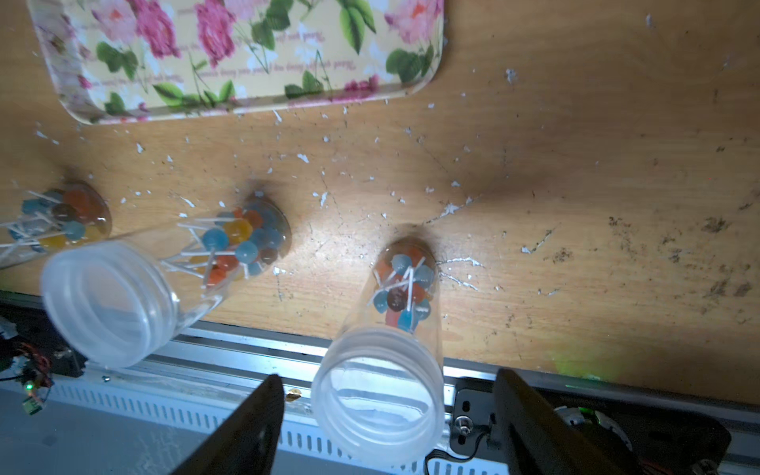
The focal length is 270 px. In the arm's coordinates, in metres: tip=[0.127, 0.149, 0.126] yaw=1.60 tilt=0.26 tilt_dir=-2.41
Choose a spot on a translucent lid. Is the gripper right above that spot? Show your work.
Translucent lid: pixel (376, 426)
Where the gripper would land: (393, 355)
Gap right in the image ~ -0.006 m
Gap up in the image ~ -0.029 m
Image right, in the arm's axes = (cos(yaw), sin(yaw)) = (cos(1.60), sin(1.60)) = (-0.029, 1.000)
Image up, in the arm's axes = (-sin(yaw), cos(yaw)) = (-1.000, -0.029)
Move = gap right * image right + gap up * image up = -0.006 * (-0.029, 1.000) + (-0.029) * (-1.000, -0.029) = (0.029, -0.005) m
Goal = tip + move = (0.127, 0.149) + (0.029, -0.005) = (0.156, 0.144) m
Length of the move = sqrt(0.029**2 + (-0.005)**2) = 0.029 m
Lined up (within 0.02 m)? 0.029 >= 0.02, so no
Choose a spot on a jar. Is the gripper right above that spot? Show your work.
Jar: pixel (128, 289)
Where the gripper would land: (393, 355)
Gap right in the image ~ -0.112 m
Gap up in the image ~ 0.022 m
Image right, in the arm's axes = (cos(yaw), sin(yaw)) = (cos(1.60), sin(1.60)) = (-0.029, 1.000)
Image up, in the arm's axes = (-sin(yaw), cos(yaw)) = (-1.000, -0.029)
Move = gap right * image right + gap up * image up = -0.112 * (-0.029, 1.000) + 0.022 * (-1.000, -0.029) = (-0.019, -0.113) m
Goal = tip + move = (0.127, 0.149) + (-0.019, -0.113) = (0.108, 0.036) m
Length of the move = sqrt((-0.019)**2 + (-0.113)**2) = 0.115 m
Lined up (within 0.02 m)? 0.115 >= 0.02, so no
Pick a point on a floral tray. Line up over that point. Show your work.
Floral tray: pixel (143, 60)
Where the gripper would land: (393, 355)
Gap right in the image ~ -0.205 m
Gap up in the image ~ 0.138 m
Image right, in the arm's axes = (cos(yaw), sin(yaw)) = (cos(1.60), sin(1.60)) = (-0.029, 1.000)
Image up, in the arm's axes = (-sin(yaw), cos(yaw)) = (-1.000, -0.029)
Move = gap right * image right + gap up * image up = -0.205 * (-0.029, 1.000) + 0.138 * (-1.000, -0.029) = (-0.132, -0.209) m
Goal = tip + move = (0.127, 0.149) + (-0.132, -0.209) = (-0.005, -0.060) m
Length of the move = sqrt((-0.132)**2 + (-0.209)**2) = 0.247 m
Lined up to begin with (within 0.02 m)? 0.247 >= 0.02, so no
